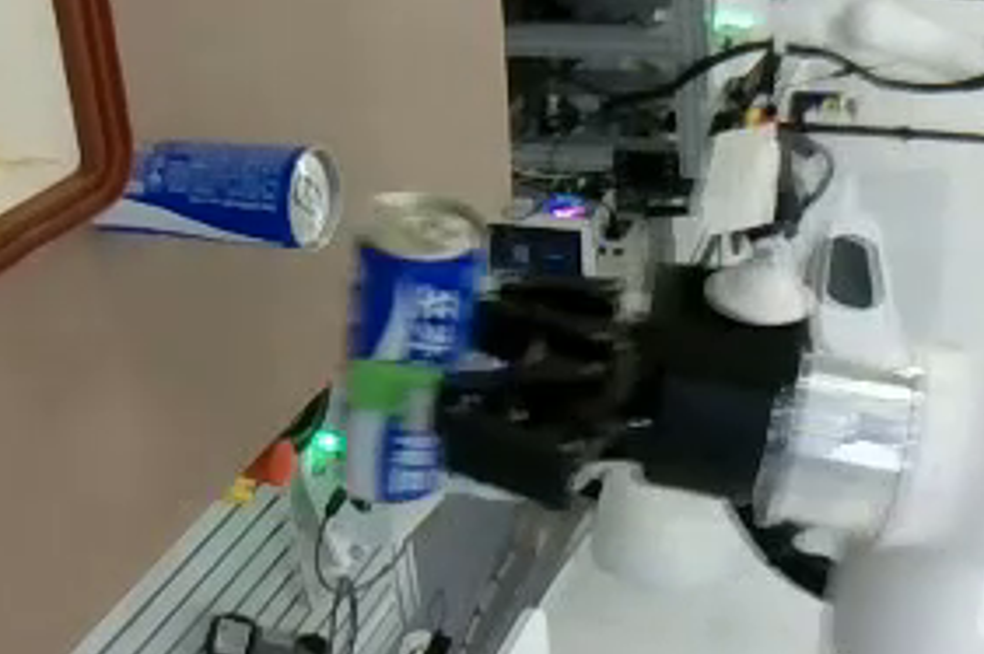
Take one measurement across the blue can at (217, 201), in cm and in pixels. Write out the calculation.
True size ≈ 4.8 cm
Opposite edges: (215, 238), (222, 144)
Size in the image = √((222 - 215)² + (238 - 144)²) = 94 px
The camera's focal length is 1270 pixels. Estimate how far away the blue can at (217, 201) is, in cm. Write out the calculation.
Distance = focal length · true size / size in the image = 1270 · 4.8 / 94 = 64.9 cm
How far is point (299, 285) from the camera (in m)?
0.877
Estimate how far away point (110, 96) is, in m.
0.353
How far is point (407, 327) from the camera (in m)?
0.507
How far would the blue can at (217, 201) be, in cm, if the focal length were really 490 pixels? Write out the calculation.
Distance = focal length · true size / size in the image = 490 · 4.8 / 94 = 25.0 cm
